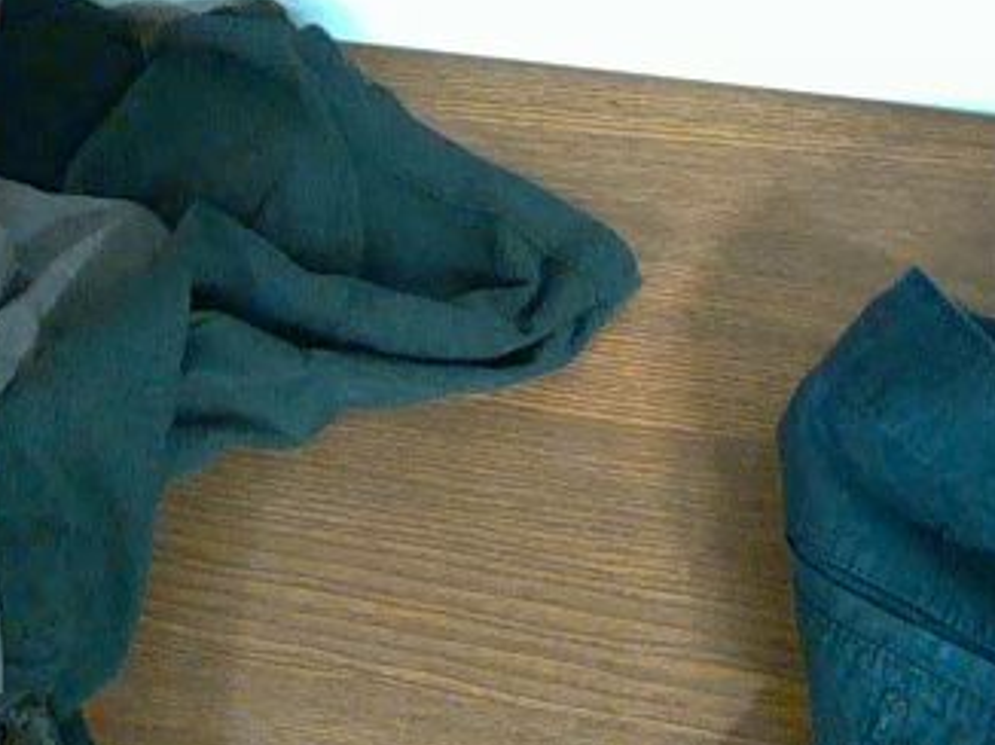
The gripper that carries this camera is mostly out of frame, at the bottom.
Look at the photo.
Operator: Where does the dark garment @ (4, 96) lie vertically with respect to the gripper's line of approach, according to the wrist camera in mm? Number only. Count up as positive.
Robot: 7
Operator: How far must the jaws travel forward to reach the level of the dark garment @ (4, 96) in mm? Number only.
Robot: 319
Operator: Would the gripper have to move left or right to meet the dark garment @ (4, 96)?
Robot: left
